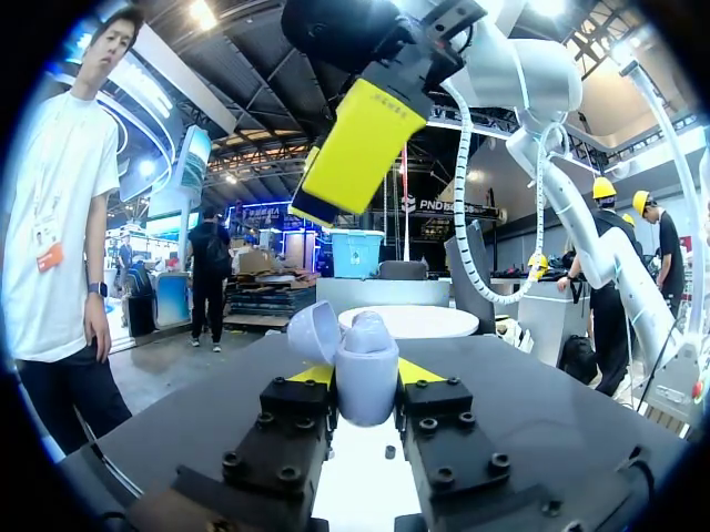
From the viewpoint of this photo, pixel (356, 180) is 0.07 meters away.
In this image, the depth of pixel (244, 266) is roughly 2.94 meters.
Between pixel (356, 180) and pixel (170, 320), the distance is 3.33 meters.
